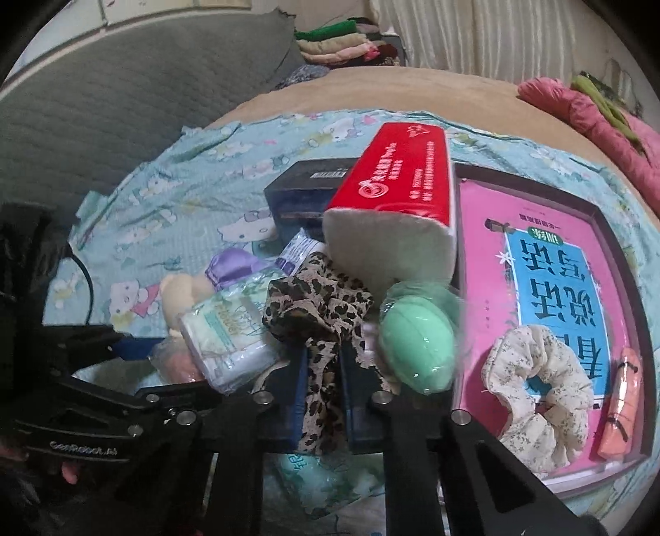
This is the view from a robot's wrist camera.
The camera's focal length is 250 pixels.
From where this photo was taken, how far away is the point at (153, 318)? Tell me briefly.
Estimated at 218 mm.
From where this photo was taken, how far away is the point at (106, 291)? Tell me briefly.
Estimated at 256 mm.
From where this photo was taken, how far away is the point at (301, 409)? Tell me briefly.
Estimated at 75 mm.
